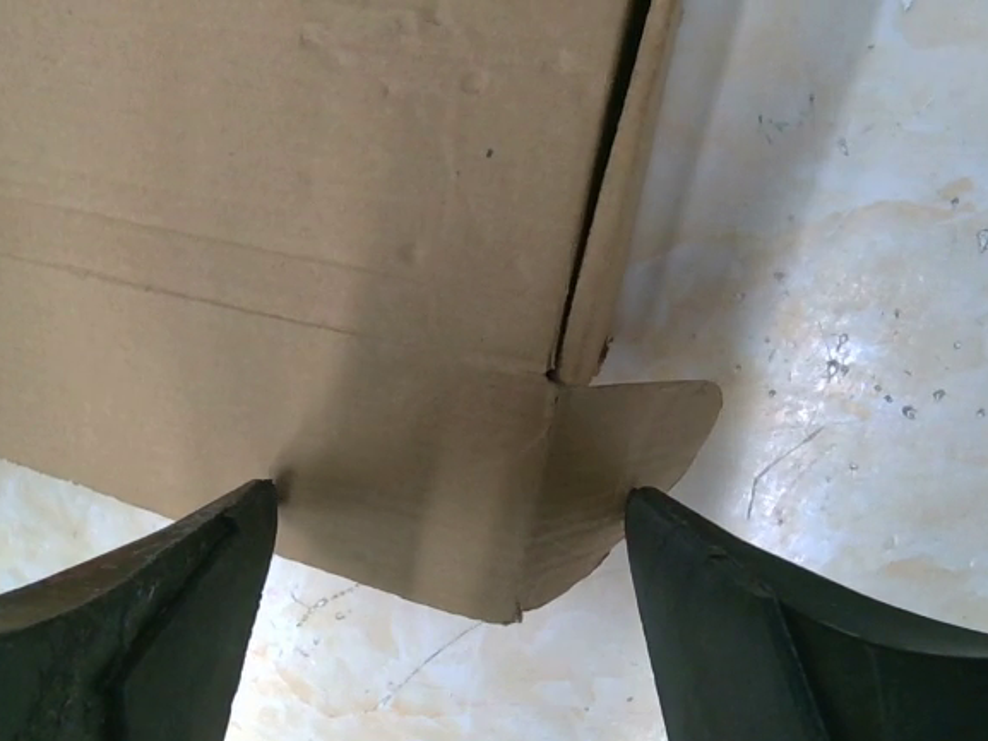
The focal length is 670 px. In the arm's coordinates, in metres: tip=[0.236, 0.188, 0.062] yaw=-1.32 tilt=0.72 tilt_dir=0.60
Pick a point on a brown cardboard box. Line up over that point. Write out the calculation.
Brown cardboard box: at (233, 240)
Where the gripper would land: (443, 507)
Offset right in the picture ~ -0.040 m
Offset up in the picture ~ 0.057 m
Picture right, in the arm's axes = (cos(yaw), sin(yaw)) = (cos(-1.32), sin(-1.32)) = (0.248, -0.969)
Picture up, in the arm's axes = (-sin(yaw), cos(yaw)) = (0.969, 0.248)
Move = offset right * picture right + offset up * picture up = -0.040 * (0.248, -0.969) + 0.057 * (0.969, 0.248) = (0.045, 0.053) m
New position = tip + move = (0.236, 0.188) + (0.045, 0.053) = (0.281, 0.241) m
Length of the move = sqrt(0.045**2 + 0.053**2) = 0.070 m
Lined up before the move (within 0.02 m)? 0.070 >= 0.02, so no
